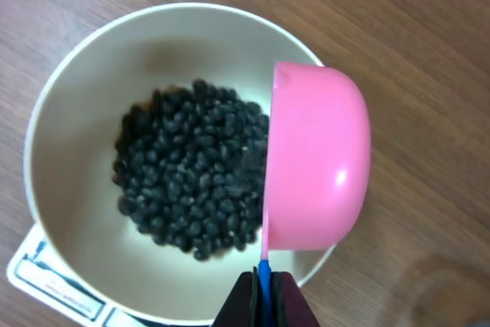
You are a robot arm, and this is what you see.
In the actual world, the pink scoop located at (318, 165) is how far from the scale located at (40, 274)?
233 mm.
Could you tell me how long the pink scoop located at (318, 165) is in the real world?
59 mm.
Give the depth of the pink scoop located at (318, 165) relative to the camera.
90 mm.
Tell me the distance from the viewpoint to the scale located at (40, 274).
221 mm.
